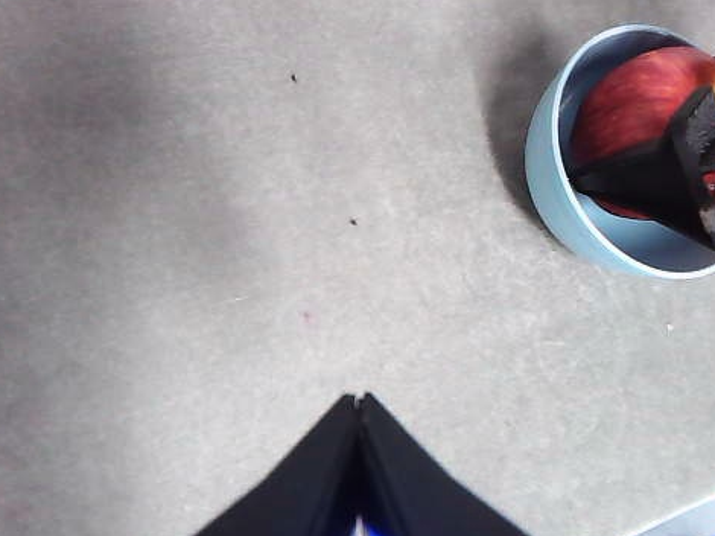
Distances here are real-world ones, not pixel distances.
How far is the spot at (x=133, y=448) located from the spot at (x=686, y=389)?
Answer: about 0.282 m
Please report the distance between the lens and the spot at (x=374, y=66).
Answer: about 0.338 m
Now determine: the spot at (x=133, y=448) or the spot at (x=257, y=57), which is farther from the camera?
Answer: the spot at (x=257, y=57)
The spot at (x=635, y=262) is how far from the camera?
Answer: about 0.301 m
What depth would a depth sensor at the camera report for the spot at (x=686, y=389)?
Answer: about 0.370 m
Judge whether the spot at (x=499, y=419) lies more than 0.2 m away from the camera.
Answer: yes
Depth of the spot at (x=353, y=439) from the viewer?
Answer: about 0.110 m
